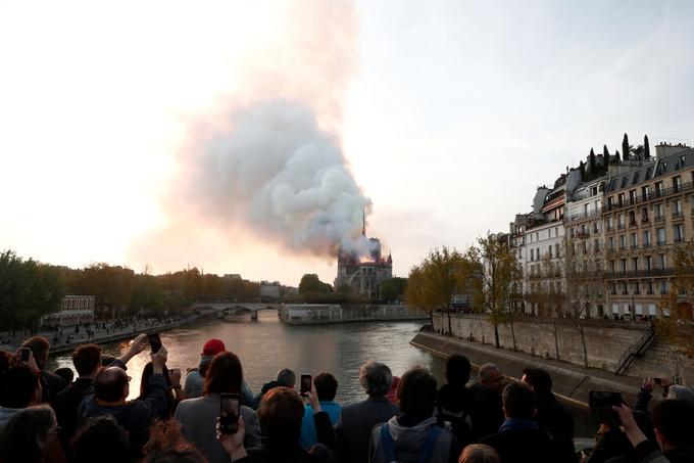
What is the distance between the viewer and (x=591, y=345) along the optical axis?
3625 cm

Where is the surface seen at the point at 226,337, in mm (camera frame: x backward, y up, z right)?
(-76812, -16645, -18966)

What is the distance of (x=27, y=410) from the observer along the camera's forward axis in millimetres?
3342

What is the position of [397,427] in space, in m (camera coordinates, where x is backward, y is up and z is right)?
(-4.35, -1.74, 0.45)

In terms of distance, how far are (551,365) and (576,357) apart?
14.1 feet

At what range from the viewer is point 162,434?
3.05m

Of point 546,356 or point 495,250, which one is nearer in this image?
point 546,356

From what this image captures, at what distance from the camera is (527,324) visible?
151 ft

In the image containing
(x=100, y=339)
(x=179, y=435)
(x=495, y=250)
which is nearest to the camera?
(x=179, y=435)

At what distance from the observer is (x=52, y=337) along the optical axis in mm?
57969

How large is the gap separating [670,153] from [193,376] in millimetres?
50860

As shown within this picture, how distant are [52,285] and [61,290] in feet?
10.1

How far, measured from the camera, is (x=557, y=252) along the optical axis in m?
57.3

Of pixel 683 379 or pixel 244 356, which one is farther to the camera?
pixel 244 356

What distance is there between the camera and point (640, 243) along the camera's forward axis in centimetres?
4528

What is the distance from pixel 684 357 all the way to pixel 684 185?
1837 centimetres

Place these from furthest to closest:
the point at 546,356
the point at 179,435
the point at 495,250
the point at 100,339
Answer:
the point at 100,339 → the point at 495,250 → the point at 546,356 → the point at 179,435

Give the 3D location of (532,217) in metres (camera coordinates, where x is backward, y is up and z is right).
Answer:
(-69.25, 2.02, 26.19)

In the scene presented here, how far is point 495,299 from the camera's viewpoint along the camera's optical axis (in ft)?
154

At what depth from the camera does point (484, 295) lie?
4769 centimetres

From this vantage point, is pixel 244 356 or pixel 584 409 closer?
pixel 584 409

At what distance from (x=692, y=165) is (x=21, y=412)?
4807cm

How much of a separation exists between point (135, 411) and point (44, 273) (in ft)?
240
